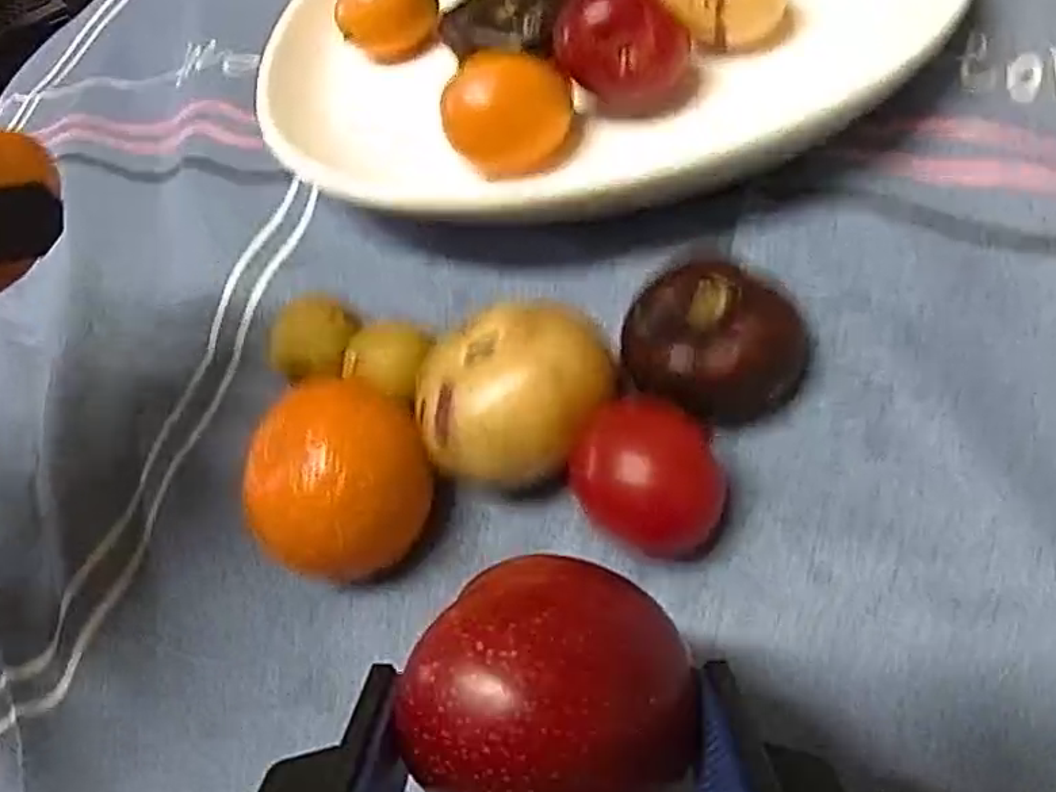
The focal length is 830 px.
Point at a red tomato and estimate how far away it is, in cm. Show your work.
Location: (645, 474)
Endpoints: (581, 433), (721, 516)
Size in the image = sqrt((721 - 581)^2 + (516 - 433)^2) = 163 px
Actual size: about 3.2 cm
Depth = focal length * actual size / size in the image = 830 * 3.2 / 163 = 16.3 cm
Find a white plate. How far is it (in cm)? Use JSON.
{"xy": [351, 125], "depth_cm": 26.7}
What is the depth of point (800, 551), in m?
0.16
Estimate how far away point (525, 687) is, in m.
0.10
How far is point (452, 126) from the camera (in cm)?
21.6
